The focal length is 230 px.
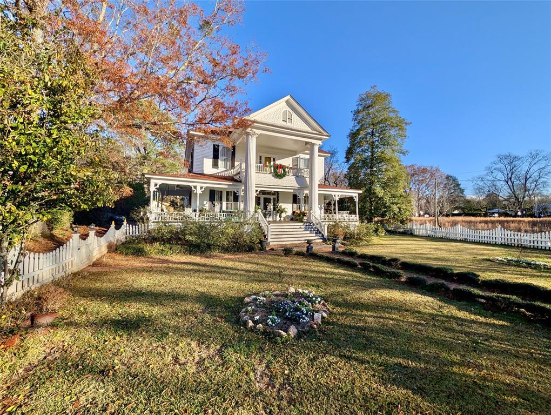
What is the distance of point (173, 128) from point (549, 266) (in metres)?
16.1

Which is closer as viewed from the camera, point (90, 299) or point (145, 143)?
point (90, 299)

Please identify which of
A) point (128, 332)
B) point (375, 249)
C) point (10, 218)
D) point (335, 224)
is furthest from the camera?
point (335, 224)

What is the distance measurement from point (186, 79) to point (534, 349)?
13.1m

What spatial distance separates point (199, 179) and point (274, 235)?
6035mm

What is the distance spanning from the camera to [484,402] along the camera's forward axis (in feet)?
7.80

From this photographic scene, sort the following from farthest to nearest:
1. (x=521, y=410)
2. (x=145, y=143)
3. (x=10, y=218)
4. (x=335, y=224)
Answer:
1. (x=145, y=143)
2. (x=335, y=224)
3. (x=10, y=218)
4. (x=521, y=410)

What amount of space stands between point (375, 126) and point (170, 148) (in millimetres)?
18899

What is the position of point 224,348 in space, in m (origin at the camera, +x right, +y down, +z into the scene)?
(-0.73, 2.01, 3.28)

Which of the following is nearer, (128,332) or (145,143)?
(128,332)

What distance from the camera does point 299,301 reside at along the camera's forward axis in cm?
459

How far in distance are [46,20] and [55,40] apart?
1172mm

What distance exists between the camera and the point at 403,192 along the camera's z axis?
22.5 metres

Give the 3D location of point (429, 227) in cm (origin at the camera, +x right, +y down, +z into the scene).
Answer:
(1309, 172, 1953)

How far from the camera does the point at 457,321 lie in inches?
166

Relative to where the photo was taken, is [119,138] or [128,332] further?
[119,138]

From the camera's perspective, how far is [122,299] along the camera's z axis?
5.05 m

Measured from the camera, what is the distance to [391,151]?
22453 mm

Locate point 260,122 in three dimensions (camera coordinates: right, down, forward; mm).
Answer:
(-1048, -6004, 16188)

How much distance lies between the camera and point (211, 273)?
7340mm

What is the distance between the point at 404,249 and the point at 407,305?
909cm

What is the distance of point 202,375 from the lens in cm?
273

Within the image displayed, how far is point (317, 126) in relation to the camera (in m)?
18.7
